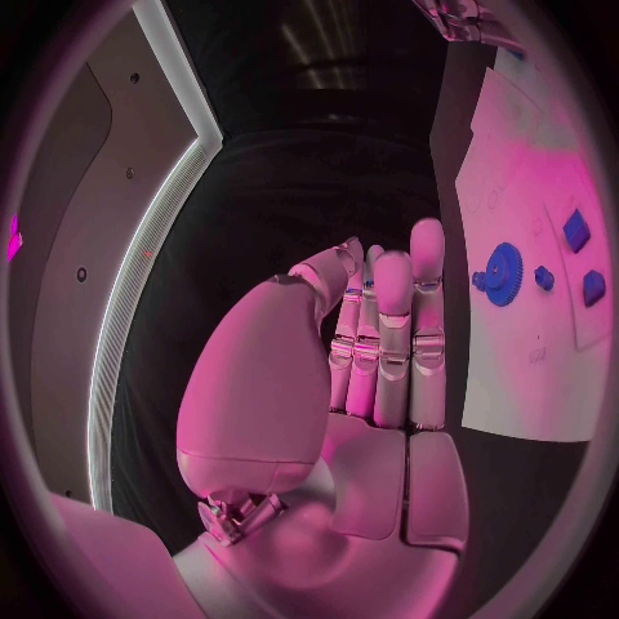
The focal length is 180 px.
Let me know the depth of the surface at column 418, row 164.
31.7 inches
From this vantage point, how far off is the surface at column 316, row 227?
29.6 inches
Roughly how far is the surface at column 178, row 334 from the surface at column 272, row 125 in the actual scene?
52.0 inches
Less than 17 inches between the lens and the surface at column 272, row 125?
no
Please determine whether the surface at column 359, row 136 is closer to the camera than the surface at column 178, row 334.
no
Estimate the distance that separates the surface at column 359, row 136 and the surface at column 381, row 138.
5.8 inches
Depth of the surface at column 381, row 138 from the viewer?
35.3 inches
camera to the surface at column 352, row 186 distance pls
31.4 inches
